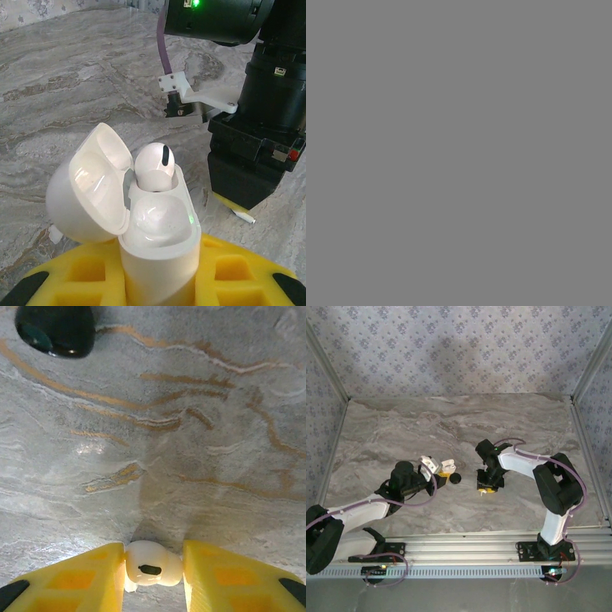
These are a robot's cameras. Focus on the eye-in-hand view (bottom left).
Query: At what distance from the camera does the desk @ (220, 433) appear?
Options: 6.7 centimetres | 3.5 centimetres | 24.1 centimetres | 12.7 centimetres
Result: 6.7 centimetres
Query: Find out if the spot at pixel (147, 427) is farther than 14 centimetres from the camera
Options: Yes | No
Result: No
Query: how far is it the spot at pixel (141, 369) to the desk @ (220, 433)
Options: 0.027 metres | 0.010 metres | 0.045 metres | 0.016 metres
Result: 0.027 metres
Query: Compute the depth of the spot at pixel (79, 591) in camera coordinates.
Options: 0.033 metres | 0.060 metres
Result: 0.060 metres
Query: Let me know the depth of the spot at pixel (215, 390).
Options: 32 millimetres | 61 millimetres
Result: 61 millimetres
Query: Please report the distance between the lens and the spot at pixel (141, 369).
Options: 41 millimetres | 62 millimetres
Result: 62 millimetres
